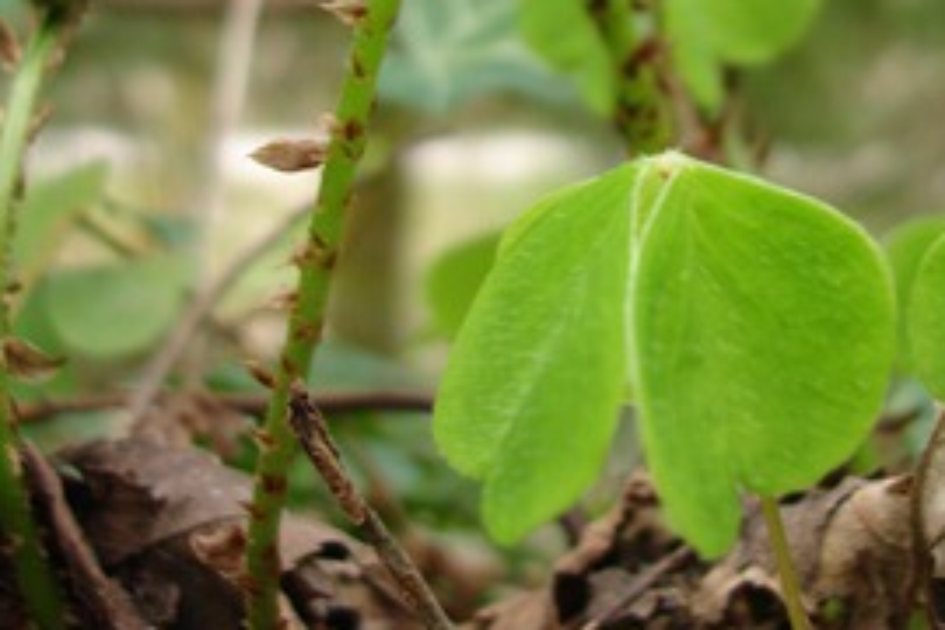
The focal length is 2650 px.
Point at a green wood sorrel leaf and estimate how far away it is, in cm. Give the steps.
Location: (673, 344)
Opposite edges: (439, 404), (890, 288)
Span in the image = sqrt((890 - 439)^2 + (404 - 288)^2) = 466 px
Real span: about 3.5 cm
Distance = focal length * real span / span in the image = 2650 * 3.5 / 466 = 19.9 cm
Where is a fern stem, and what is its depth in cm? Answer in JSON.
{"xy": [383, 19], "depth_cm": 19.6}
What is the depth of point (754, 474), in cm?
19.7
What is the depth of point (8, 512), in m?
0.211
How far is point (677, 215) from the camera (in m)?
0.205
